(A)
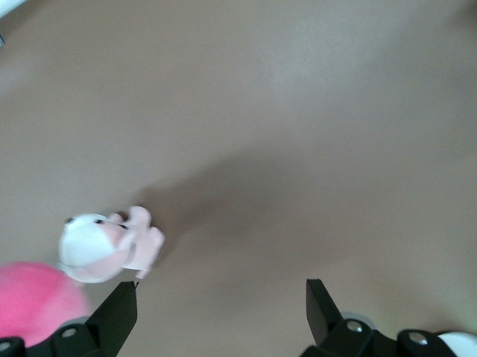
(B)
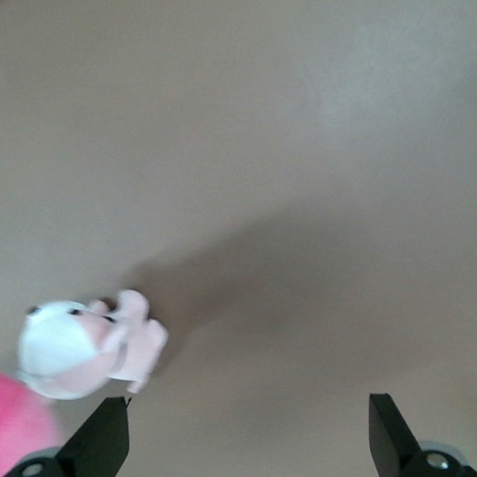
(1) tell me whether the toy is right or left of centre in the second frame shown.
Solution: Left
